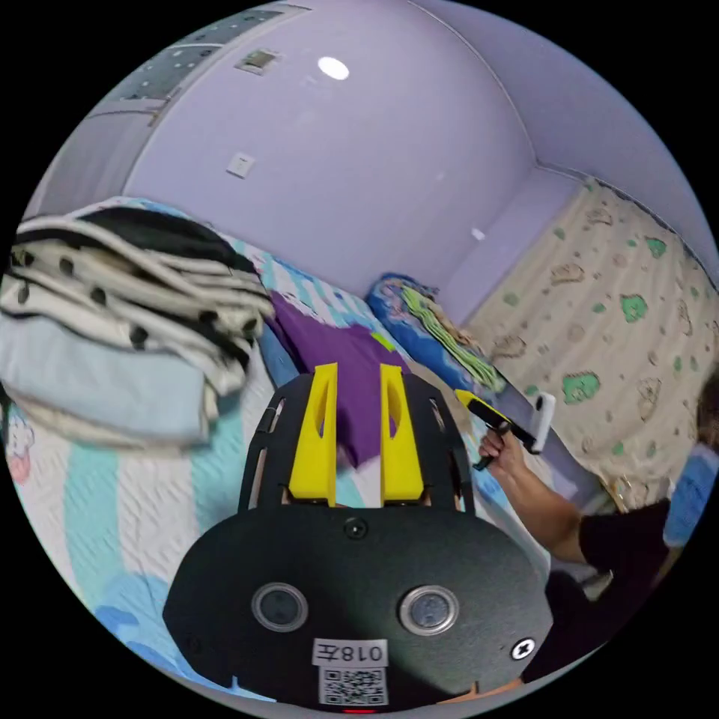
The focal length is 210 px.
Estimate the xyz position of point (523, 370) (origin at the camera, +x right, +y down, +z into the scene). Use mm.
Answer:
(903, 22, 976)

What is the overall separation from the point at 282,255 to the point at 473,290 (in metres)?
1.233

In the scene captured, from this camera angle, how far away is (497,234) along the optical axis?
1.218 m

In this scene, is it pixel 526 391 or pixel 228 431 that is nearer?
pixel 228 431

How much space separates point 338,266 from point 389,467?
111.2 centimetres

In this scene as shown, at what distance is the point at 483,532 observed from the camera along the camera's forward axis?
0.042m

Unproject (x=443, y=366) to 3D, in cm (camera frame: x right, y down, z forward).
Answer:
(34.7, 0.1, 86.8)

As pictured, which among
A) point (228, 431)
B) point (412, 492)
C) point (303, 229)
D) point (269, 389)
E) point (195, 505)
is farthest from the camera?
point (303, 229)

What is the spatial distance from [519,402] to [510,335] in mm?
397

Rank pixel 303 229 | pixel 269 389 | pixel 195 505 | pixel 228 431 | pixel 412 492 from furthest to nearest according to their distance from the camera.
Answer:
1. pixel 303 229
2. pixel 269 389
3. pixel 228 431
4. pixel 195 505
5. pixel 412 492

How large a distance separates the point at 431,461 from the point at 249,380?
0.854ft

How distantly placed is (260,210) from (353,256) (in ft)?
1.712

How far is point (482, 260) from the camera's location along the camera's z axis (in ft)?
4.213

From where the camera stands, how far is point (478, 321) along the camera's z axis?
1241 millimetres

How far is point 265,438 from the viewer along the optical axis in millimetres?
77

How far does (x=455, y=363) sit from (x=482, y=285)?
2.609 ft

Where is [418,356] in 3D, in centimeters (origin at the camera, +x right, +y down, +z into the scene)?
(25.6, -4.7, 94.4)

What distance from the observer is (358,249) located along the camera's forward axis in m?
1.002

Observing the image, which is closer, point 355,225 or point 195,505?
point 195,505

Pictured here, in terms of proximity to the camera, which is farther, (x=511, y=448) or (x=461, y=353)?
(x=461, y=353)

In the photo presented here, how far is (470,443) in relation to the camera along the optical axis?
62.4 cm

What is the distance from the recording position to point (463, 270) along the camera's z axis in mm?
1384

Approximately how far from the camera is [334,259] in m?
0.982
